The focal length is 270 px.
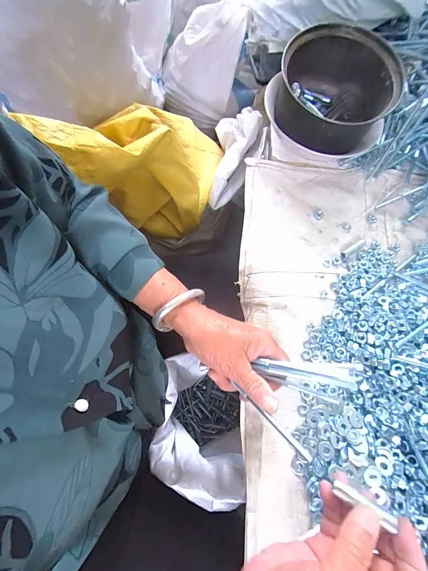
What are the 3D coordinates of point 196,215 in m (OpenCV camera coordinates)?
(-0.034, -0.140, 0.534)

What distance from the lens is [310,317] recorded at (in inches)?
14.93

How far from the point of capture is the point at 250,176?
1.458 ft

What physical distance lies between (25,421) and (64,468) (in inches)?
2.49

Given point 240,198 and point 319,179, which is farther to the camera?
point 240,198

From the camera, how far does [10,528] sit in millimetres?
177

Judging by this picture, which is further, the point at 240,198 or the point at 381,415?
the point at 240,198

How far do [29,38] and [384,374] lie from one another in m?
0.666

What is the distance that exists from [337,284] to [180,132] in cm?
42.1

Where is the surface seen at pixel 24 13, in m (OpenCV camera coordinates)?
(-0.252, -0.361, 0.354)

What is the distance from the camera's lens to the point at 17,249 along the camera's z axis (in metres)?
0.199

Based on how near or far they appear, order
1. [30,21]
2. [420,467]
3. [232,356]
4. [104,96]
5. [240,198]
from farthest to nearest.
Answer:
[240,198] → [104,96] → [30,21] → [420,467] → [232,356]

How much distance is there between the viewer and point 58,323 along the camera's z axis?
0.718 feet

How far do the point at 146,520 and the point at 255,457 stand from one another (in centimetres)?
18.8

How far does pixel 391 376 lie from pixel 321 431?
11.4cm

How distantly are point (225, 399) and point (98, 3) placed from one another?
776 millimetres

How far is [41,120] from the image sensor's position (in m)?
0.350

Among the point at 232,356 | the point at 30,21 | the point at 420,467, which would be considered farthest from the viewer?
the point at 30,21

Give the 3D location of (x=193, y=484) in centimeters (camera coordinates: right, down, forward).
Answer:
(-2.8, 27.2, 36.2)

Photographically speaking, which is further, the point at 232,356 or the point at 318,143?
the point at 318,143

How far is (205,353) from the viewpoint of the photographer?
0.271 metres

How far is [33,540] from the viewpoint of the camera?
194 mm

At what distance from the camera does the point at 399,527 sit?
0.189m
